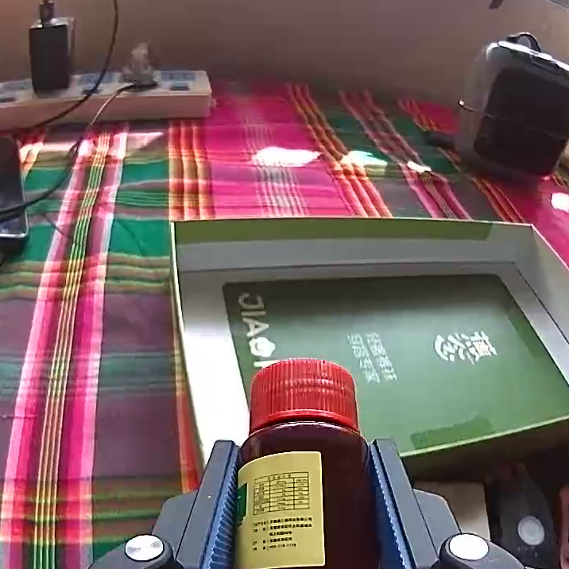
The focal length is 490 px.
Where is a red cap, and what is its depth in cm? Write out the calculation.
Pixel: (294, 389)
Edges: (250, 394), (355, 393)
Size in the image = sqrt((355 - 250)^2 + (394 - 393)^2) = 105 px
True size: about 2.5 cm
Distance = focal length * true size / size in the image = 490 * 2.5 / 105 = 11.7 cm
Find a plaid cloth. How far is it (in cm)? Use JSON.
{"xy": [29, 435], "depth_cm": 18.3}
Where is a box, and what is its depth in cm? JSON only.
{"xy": [480, 352], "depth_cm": 26.2}
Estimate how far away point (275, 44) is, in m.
0.51
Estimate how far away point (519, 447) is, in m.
0.20
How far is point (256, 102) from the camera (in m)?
0.47
